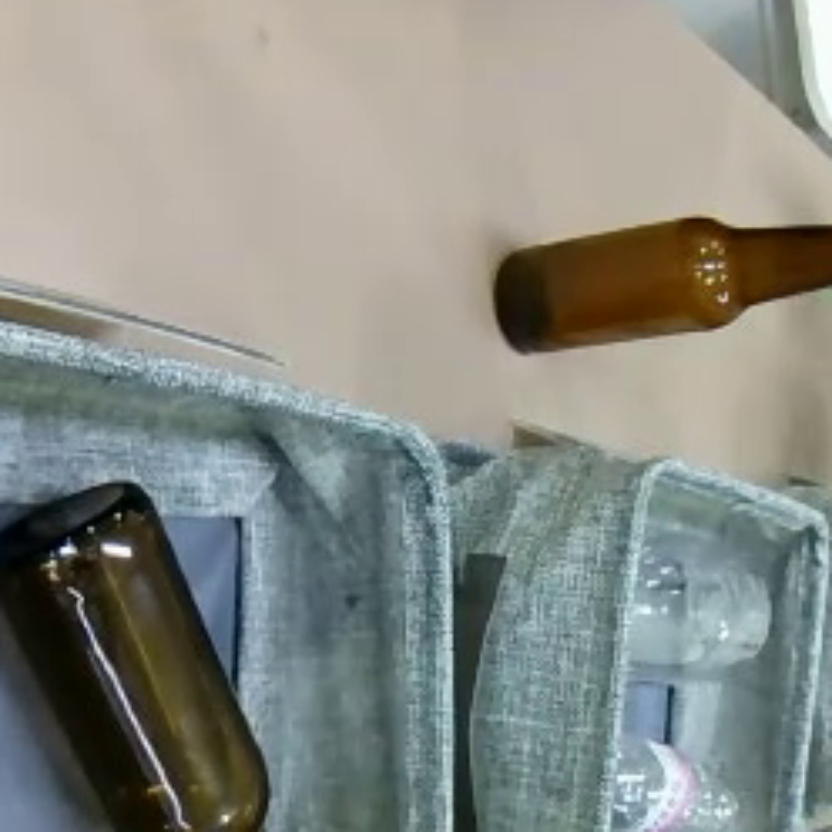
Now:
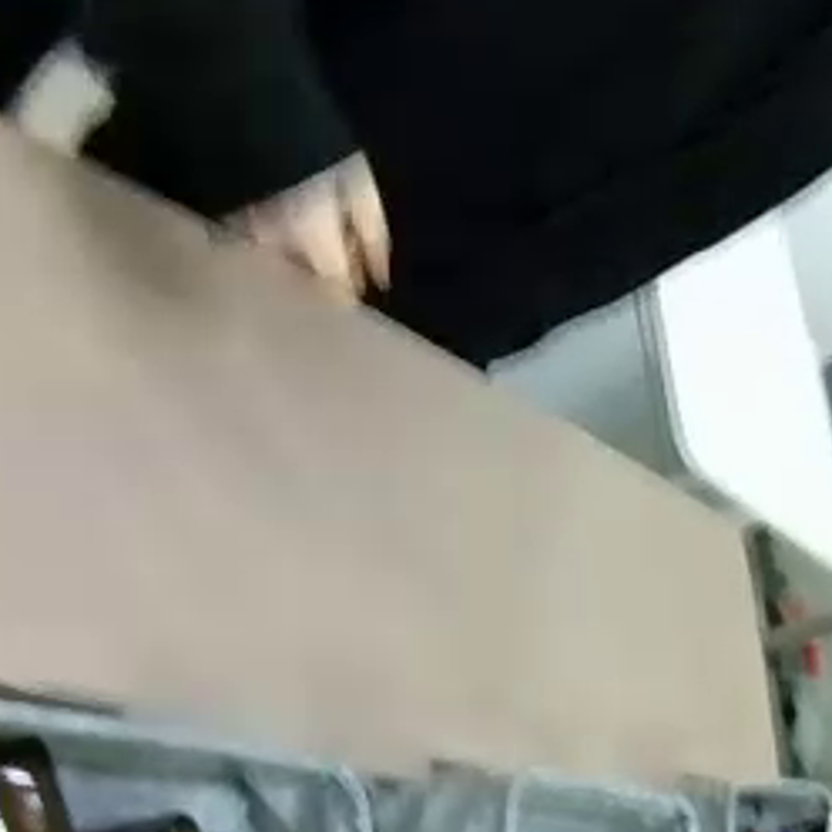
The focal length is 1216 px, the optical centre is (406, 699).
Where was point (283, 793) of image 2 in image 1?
[327, 461]
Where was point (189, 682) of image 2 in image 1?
[203, 297]
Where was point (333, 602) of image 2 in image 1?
[408, 208]
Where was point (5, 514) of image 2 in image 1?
out of view
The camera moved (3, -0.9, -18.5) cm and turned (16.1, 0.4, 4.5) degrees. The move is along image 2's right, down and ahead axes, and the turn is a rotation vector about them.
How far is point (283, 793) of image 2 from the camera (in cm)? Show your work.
Same point in image 1: (327, 461)
Lens distortion: small
Corrected for the turn = (327, 461) rotated by (-16.1, -0.4, -4.5) degrees = (315, 813)
Disparity in x = 315 - 283 = 32 px
Pixels from centre = 315 - 406 = -91 px
Depth = (focal length * move right - pixels from centre * move ahead) / disparity = (1216 * 3 - (-91) * (-18.5)) / 32 = (3648 - 1683.5) / 32 = 1964.5 / 32 = 61.4 cm
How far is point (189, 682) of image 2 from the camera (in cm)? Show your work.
Same point in image 1: (203, 297)
Lens distortion: too large to triangulate
Depth by eye: about 64.1 cm
